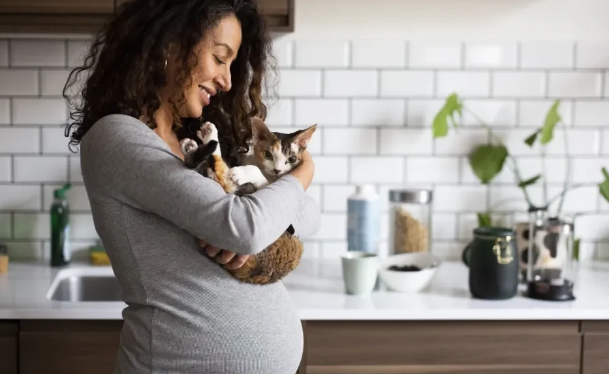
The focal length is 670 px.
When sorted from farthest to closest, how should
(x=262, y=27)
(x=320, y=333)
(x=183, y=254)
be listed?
(x=320, y=333)
(x=262, y=27)
(x=183, y=254)

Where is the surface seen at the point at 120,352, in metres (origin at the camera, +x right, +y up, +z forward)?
(-0.36, -0.33, 1.32)

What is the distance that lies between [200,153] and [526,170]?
1536 millimetres

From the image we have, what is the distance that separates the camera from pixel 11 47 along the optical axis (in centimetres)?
222

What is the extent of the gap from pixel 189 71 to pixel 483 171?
1275 millimetres

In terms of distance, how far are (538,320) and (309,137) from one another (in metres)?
0.80

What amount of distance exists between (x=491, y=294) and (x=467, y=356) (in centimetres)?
18

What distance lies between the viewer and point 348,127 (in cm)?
231

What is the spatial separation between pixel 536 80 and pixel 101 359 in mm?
1658

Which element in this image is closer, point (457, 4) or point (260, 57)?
point (260, 57)

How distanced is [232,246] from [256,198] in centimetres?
10

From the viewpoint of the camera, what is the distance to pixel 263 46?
1.50 meters

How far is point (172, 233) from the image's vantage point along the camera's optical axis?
1212 mm

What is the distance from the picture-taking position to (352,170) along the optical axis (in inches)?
91.5

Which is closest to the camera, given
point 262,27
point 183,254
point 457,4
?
point 183,254

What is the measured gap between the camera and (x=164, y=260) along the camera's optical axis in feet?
3.98

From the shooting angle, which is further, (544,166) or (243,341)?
(544,166)

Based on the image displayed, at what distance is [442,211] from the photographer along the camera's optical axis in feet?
7.71

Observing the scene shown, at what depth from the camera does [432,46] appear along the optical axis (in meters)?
2.29

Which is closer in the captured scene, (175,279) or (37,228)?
(175,279)

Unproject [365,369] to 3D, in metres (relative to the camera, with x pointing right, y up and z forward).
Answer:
(0.16, -0.48, 1.76)

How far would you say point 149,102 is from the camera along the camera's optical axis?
4.23ft

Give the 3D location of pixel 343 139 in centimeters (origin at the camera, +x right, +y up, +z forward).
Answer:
(13, 16, 231)
